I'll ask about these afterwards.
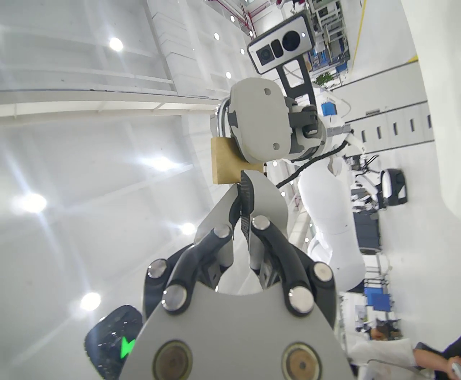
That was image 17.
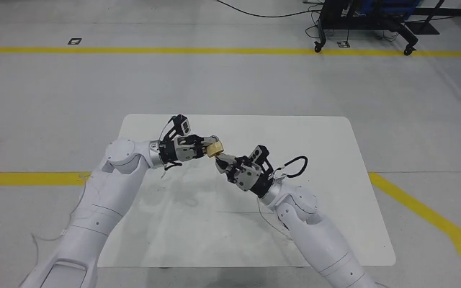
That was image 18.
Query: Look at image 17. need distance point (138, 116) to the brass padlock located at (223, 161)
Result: about 3.43 m
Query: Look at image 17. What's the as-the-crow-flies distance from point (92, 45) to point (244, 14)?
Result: about 5.34 m
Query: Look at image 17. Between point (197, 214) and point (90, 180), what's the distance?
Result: about 2.00 m
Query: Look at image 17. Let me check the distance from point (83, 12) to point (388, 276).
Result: about 8.46 m
